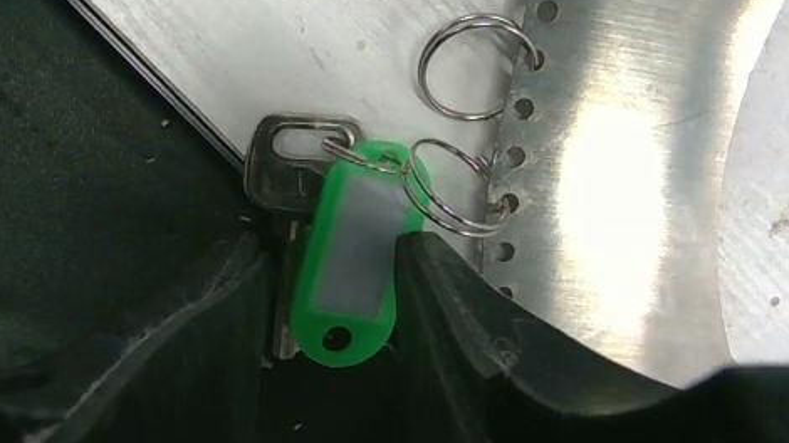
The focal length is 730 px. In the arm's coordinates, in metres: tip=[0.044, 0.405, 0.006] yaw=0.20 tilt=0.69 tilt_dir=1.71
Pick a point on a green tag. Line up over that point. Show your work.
Green tag: pixel (341, 311)
Spot straight below the gripper: (329, 239)
Error right in the picture ≈ 0.003 m
Error up in the picture ≈ -0.013 m
Picture right, in the arm's axes = (cos(yaw), sin(yaw)) = (cos(0.20), sin(0.20)) = (0.980, 0.199)
Picture up, in the arm's axes = (-sin(yaw), cos(yaw)) = (-0.199, 0.980)
Move = error right × picture right + error up × picture up = 0.003 × (0.980, 0.199) + (-0.013) × (-0.199, 0.980) = (0.006, -0.012) m
Target = tip + move = (0.044, 0.405) + (0.006, -0.012) = (0.050, 0.393) m
Length of the move = √(0.006² + (-0.012)²) = 0.013 m
Lined up to begin with (within 0.02 m)? 0.013 < 0.02, so yes
